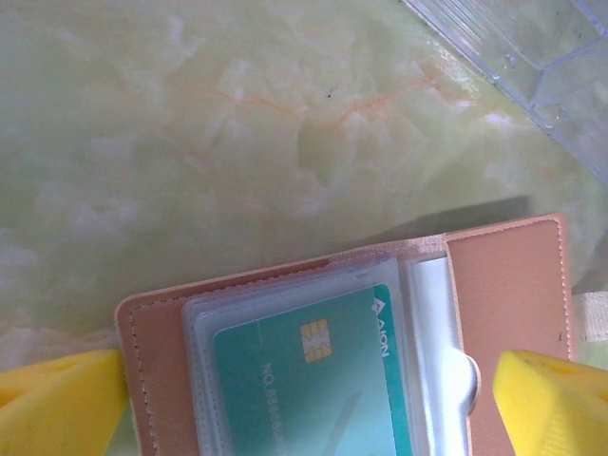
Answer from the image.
Query: Is the pinkish-brown card holder at (514, 285) positioned to the left or right of the gripper in this frame?
Result: right
Query: What's the left-right and up-down distance between where the gripper is pointing and the teal credit card at (304, 379) (cm)?
Result: 0.1 cm left, 1.4 cm down
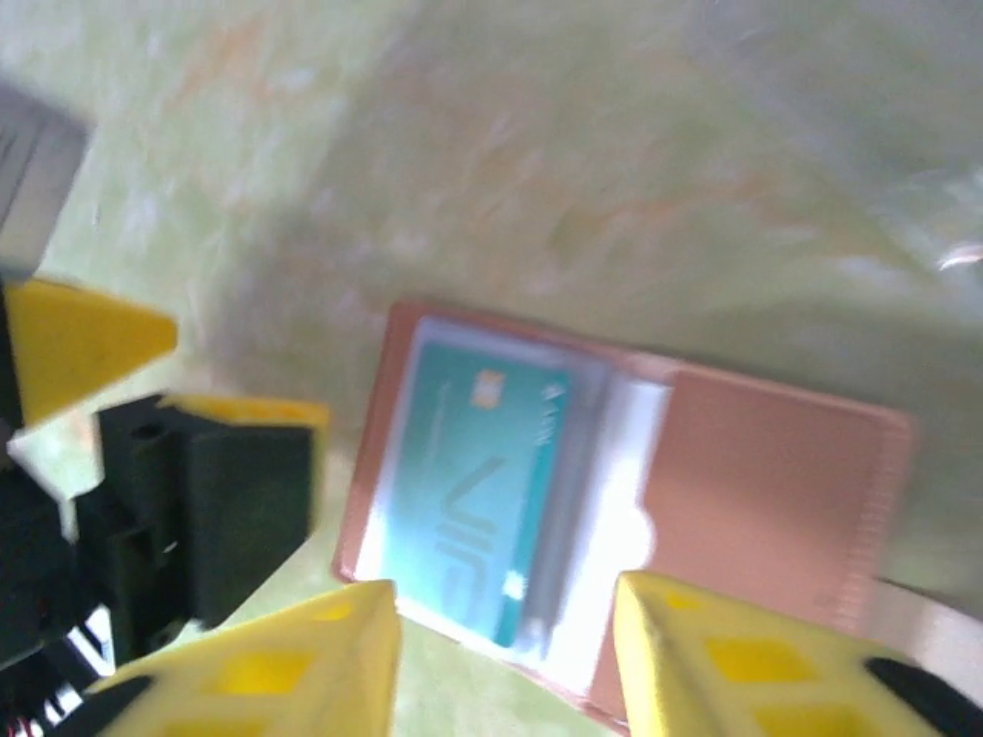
Query: Is the teal credit card at (469, 492) positioned to the left or right of the gripper in this frame?
Result: left
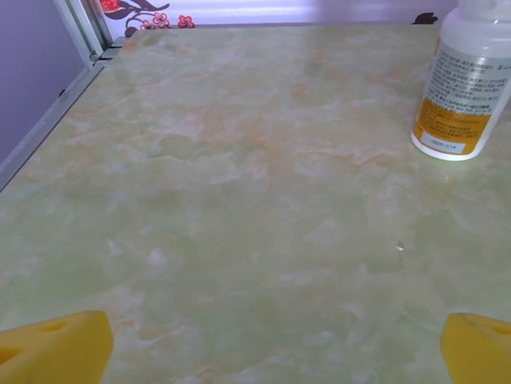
Query: Is the orange label positioned to the left or right of the gripper in this frame?
Result: right
